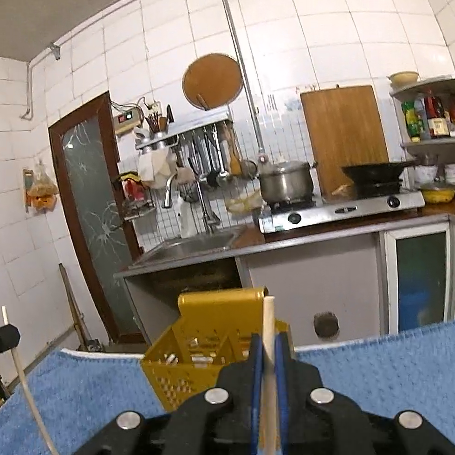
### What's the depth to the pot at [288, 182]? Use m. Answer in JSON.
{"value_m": 1.21}

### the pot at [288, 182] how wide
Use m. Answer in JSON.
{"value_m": 0.23}

